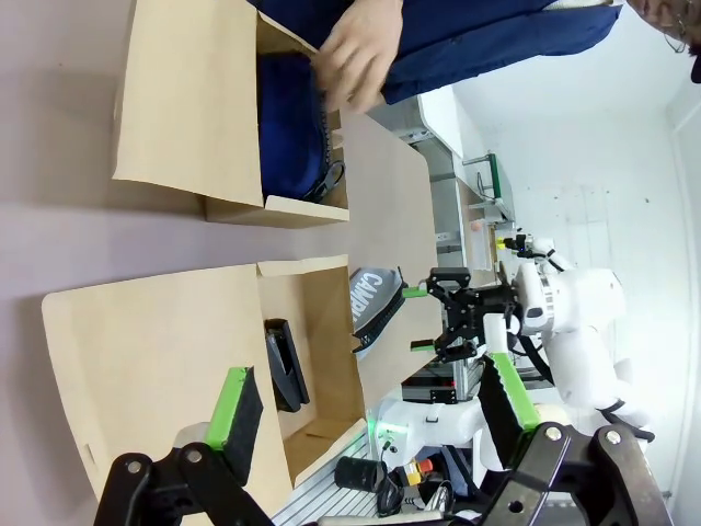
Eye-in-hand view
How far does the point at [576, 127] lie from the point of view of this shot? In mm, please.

2956 mm

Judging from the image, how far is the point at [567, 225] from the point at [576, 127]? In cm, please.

88.2 cm

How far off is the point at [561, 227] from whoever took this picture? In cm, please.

307.8 cm

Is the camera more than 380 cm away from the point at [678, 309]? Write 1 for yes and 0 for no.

0

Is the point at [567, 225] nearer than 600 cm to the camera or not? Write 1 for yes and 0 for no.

1

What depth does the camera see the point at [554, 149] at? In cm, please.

308.0 cm

